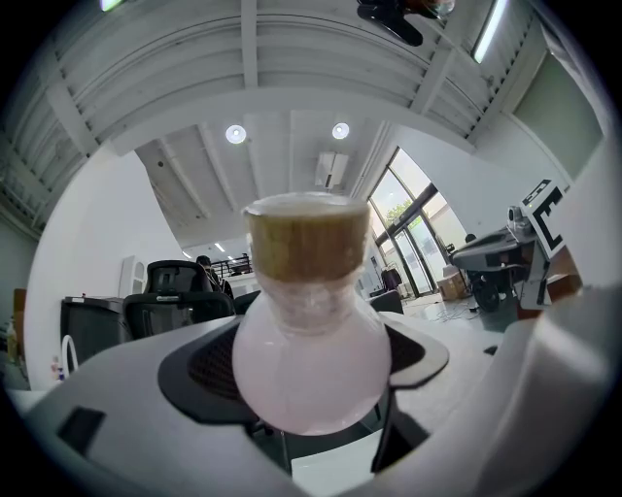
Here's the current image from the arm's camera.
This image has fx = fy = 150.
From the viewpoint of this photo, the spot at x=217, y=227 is 5.7 metres away.
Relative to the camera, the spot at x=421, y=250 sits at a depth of 3.9 metres.
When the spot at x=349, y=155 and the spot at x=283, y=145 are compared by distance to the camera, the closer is the spot at x=283, y=145.
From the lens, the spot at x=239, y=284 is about 5.0 metres away.
